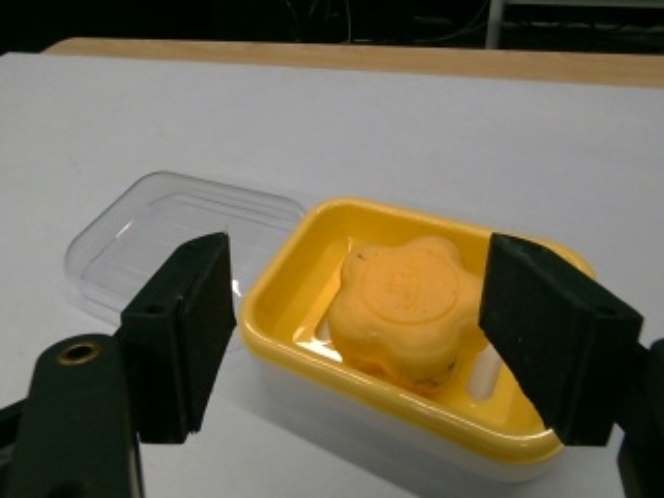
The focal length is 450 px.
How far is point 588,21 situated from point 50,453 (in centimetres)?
178.1

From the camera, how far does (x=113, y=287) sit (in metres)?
0.258

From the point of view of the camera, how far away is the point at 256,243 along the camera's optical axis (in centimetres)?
26.4

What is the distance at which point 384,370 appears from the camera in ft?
0.546

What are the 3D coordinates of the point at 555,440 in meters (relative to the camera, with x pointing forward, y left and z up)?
(0.138, -0.068, -0.058)

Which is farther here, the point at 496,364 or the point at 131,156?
the point at 131,156

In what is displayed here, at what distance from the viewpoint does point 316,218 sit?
0.721ft

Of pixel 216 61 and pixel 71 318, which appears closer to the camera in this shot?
pixel 71 318

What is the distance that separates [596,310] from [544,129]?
260mm

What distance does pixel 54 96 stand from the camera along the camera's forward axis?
0.455 meters

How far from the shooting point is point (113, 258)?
275 mm

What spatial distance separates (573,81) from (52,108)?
0.466 m

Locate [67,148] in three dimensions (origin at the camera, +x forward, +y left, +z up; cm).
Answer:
(37.6, 22.6, 8.6)

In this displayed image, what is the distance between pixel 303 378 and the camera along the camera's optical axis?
0.172 metres

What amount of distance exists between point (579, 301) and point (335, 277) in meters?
0.159

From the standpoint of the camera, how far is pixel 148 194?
1.012 feet

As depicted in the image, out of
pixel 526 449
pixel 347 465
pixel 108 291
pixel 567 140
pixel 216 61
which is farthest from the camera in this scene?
pixel 216 61
